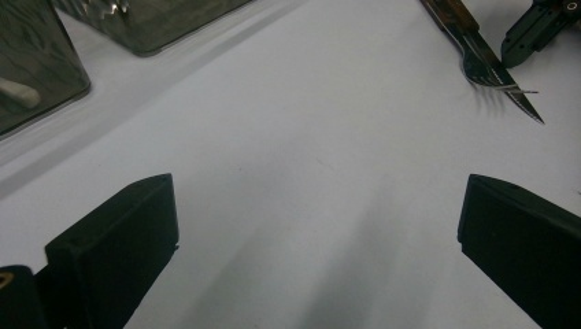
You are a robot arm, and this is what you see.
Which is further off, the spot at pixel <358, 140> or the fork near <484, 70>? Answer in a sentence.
Of the spot at pixel <358, 140> and the fork near <484, 70>, the more remote from the camera is the fork near <484, 70>.
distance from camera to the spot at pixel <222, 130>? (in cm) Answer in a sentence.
The z-distance from the camera to the spot at pixel <222, 130> is 16.7cm.
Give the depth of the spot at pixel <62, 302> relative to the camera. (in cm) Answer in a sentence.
The distance from the camera to the spot at pixel <62, 302> is 5.2cm.
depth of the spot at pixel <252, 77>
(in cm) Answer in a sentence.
From the lens, the spot at pixel <252, 77> is about 19.6cm away.
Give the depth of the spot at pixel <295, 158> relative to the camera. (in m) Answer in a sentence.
In this image, the depth of the spot at pixel <295, 158> is roughly 0.162m.
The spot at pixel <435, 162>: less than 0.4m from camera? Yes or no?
Yes
